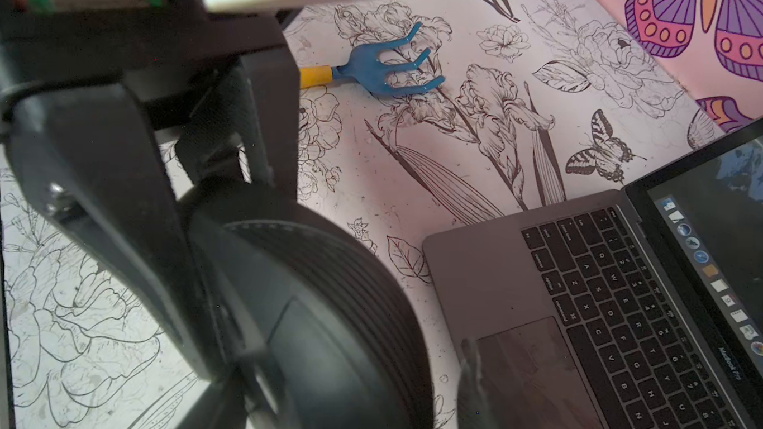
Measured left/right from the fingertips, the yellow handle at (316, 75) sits 0.038 m to the left.
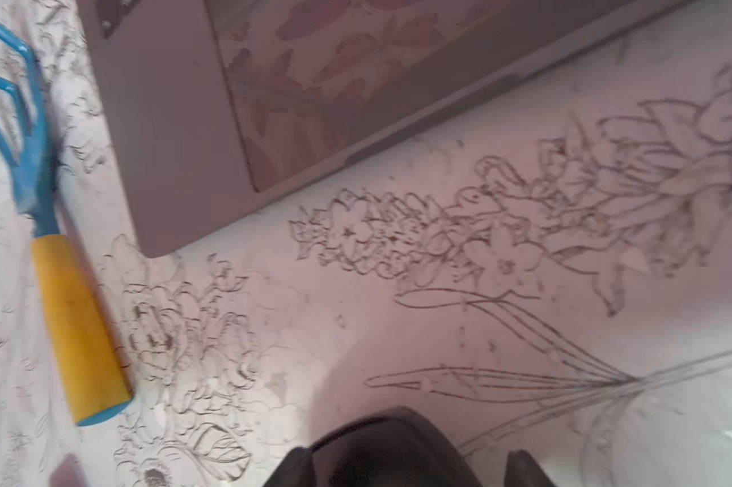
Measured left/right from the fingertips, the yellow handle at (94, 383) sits 0.168 m to the left.
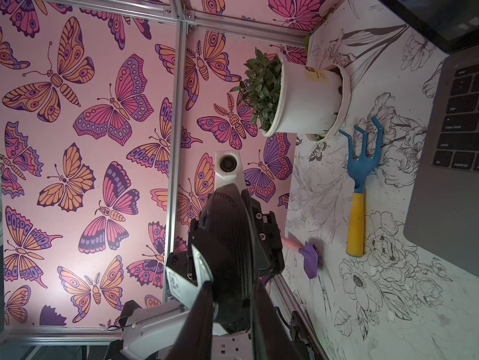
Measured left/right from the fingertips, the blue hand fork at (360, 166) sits 0.226 m to the right.
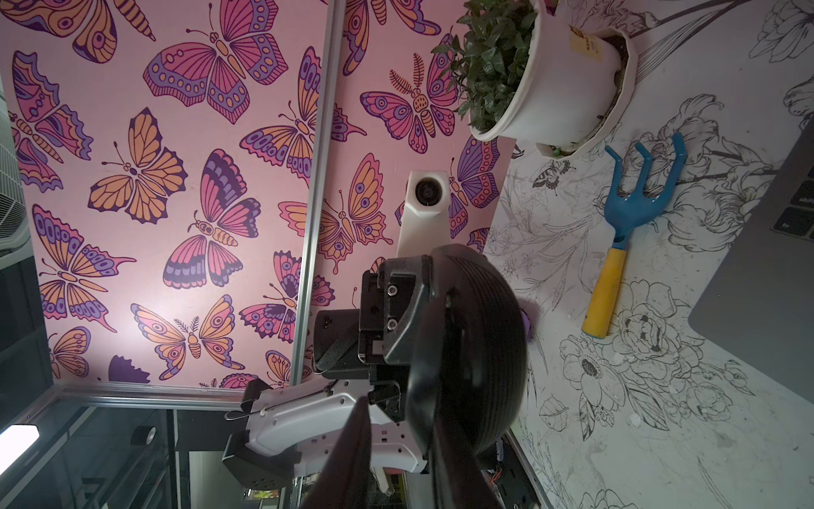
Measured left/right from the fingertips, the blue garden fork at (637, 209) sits 0.265 m to the right.
